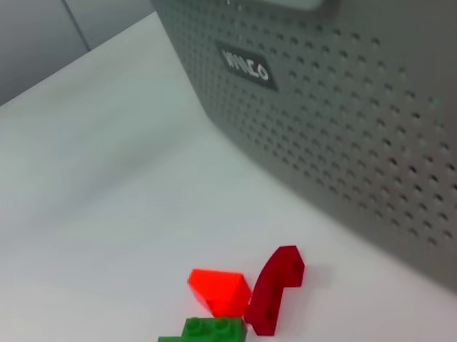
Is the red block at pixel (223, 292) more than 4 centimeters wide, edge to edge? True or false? false
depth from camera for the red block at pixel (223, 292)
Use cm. I'd estimate 35.5 centimeters.
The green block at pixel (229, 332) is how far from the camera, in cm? About 33.6 centimeters from the camera.
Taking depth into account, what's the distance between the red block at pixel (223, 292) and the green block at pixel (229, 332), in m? The distance is about 0.024 meters.
